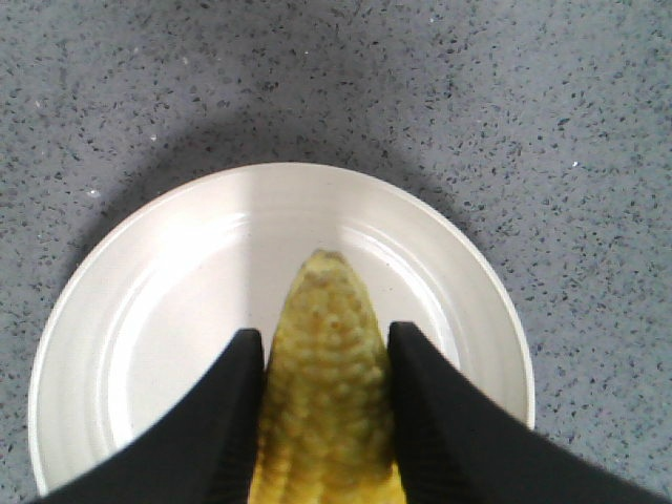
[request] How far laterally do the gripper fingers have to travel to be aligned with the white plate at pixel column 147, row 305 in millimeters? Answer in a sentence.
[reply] Taken left-right from the claw, the white plate at pixel column 147, row 305 is located 72 mm to the left.
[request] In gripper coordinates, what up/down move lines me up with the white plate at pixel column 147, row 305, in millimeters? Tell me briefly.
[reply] Move the gripper 39 mm down.
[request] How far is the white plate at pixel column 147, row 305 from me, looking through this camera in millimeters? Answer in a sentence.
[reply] Seen from the camera, the white plate at pixel column 147, row 305 lies at a depth of 217 mm.
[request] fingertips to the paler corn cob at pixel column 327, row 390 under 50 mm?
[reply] Yes.
